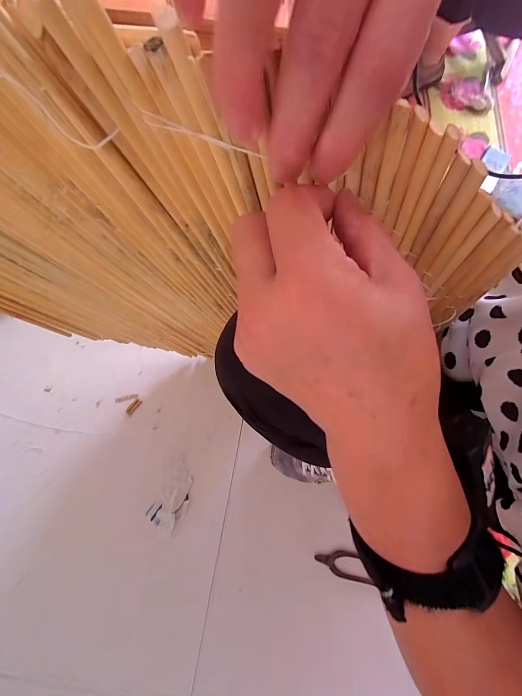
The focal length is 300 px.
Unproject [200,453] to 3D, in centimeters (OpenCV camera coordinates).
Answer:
(-12.5, 22.5, 65.4)

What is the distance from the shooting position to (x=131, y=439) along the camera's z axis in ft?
2.151

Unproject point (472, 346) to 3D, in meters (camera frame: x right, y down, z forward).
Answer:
(0.206, -0.001, 0.283)

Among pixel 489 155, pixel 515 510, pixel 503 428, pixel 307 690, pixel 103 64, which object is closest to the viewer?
pixel 103 64

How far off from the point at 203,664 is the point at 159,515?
43.7 cm

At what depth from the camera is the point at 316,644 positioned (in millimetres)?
801

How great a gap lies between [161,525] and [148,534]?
0.058 meters

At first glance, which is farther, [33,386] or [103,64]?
[33,386]

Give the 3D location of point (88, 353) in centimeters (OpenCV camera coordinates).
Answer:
(-38.5, 1.2, 70.9)

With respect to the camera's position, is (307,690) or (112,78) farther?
(307,690)

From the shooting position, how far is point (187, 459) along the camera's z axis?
64.8cm

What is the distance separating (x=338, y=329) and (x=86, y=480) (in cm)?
74.6

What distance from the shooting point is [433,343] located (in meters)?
0.114

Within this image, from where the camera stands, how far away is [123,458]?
65.3 cm

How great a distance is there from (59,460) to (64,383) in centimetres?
16.1

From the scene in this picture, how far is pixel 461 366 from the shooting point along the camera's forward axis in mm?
299

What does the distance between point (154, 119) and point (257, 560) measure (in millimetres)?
1294

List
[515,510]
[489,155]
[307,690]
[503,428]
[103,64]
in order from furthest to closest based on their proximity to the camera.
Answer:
1. [489,155]
2. [307,690]
3. [503,428]
4. [515,510]
5. [103,64]

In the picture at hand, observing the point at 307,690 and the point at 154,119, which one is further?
the point at 307,690

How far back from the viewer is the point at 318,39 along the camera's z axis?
0.276 ft

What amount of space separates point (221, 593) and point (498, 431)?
1.017 metres

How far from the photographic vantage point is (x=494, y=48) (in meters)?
0.918

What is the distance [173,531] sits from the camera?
0.607 metres
